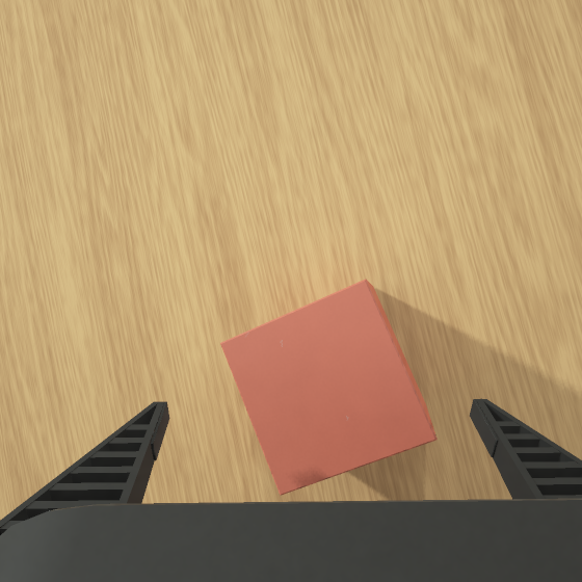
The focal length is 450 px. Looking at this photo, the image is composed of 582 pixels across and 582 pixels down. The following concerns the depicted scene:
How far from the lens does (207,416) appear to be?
0.654ft

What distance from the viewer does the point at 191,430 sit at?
0.658 feet

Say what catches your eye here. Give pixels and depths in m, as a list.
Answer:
- block (328, 389): 0.137 m

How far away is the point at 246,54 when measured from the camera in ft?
0.66

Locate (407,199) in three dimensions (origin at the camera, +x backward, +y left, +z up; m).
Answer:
(-0.183, -0.048, 0.037)

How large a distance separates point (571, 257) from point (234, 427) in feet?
0.49

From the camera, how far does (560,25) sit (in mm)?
173

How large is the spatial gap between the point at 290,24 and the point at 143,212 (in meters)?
0.11

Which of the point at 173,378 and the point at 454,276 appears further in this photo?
the point at 173,378

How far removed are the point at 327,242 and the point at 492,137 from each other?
0.08 metres

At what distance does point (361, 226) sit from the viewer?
18.7 cm

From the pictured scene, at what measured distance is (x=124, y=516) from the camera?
0.224 ft

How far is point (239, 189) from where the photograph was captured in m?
0.20

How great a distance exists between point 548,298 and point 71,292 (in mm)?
208

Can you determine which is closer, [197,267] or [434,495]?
[434,495]

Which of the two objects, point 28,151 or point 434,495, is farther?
point 28,151

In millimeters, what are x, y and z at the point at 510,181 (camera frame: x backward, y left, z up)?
(-175, -85, 43)

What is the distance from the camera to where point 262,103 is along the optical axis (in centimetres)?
19.9
